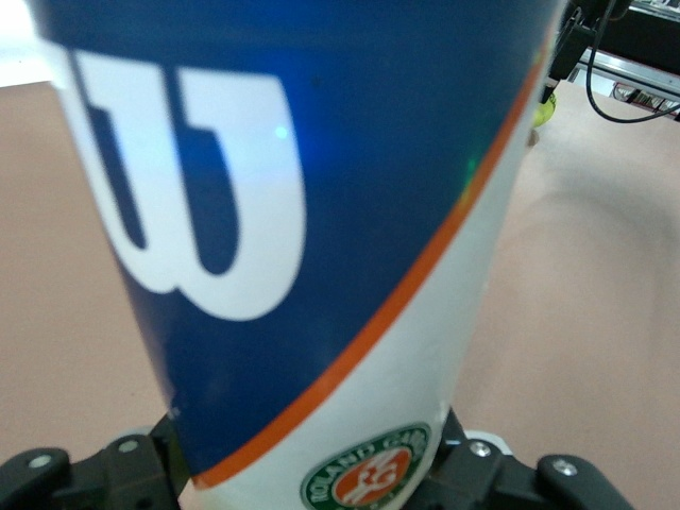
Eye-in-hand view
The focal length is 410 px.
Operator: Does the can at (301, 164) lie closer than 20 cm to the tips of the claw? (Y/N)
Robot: Y
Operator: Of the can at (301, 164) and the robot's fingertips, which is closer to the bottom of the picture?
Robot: the robot's fingertips
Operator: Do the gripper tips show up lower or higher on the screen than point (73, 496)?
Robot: higher
